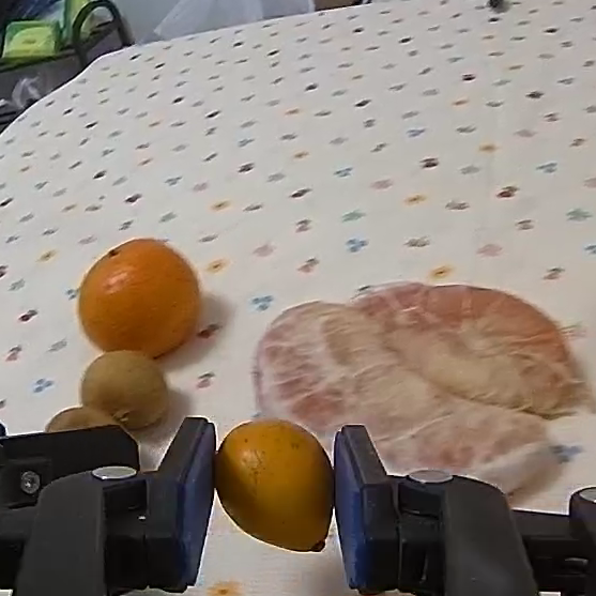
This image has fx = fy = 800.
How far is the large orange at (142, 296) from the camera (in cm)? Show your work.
True size ≈ 4.1 cm
Endpoints: (80, 287), (199, 305)
Apparent size = sqrt((199 - 80)^2 + (305 - 287)^2) = 120 px
Distance from the camera = focal length * true size / apparent size = 800 * 4.1 / 120 = 27.3 cm
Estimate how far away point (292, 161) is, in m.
0.371
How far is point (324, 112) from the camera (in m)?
0.406
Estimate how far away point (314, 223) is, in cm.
31.9
